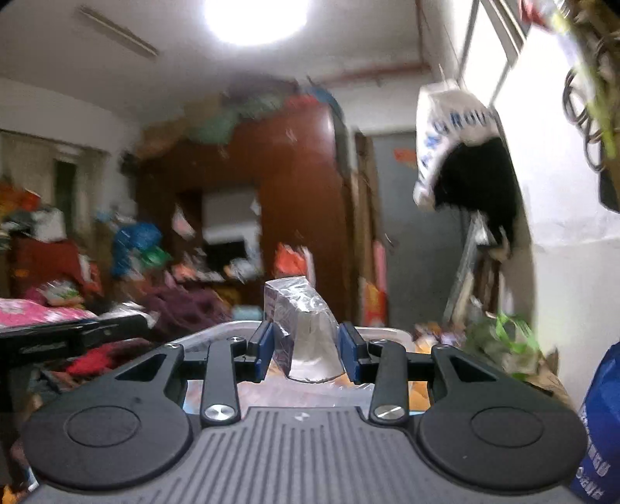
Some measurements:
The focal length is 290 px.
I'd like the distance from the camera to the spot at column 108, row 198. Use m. Somewhere near 3.276 m.
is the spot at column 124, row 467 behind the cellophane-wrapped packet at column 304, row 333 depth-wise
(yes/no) no
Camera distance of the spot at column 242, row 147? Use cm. 275.1 cm.
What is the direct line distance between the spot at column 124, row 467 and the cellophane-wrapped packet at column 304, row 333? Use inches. Looks like 3.9 in.
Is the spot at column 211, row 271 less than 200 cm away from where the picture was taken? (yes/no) no
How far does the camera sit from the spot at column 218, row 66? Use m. 2.714 m.
